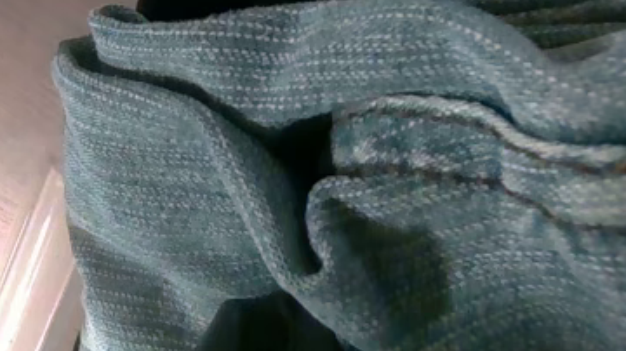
What's the distance from my viewpoint to point x=425, y=110? Tell me briefly. Looking through the camera, point x=425, y=110 is about 74 mm away.
What's the distance from my viewpoint to point x=273, y=212? Tell me briefly. Looking through the camera, point x=273, y=212 is about 77 mm away.
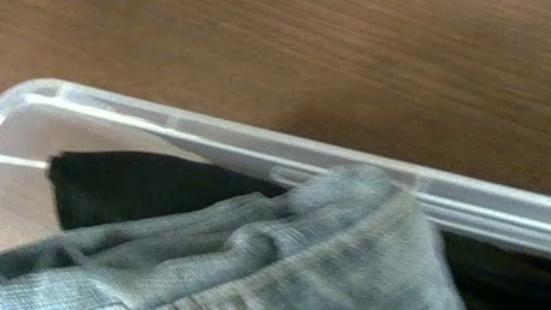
What's the distance from my viewpoint to point x=499, y=130? Tell me briefly. Looking through the camera, point x=499, y=130 is about 252 mm away.
What's the distance from my viewpoint to point x=446, y=36? Tell me briefly. Looking through the camera, point x=446, y=36 is about 267 mm away.
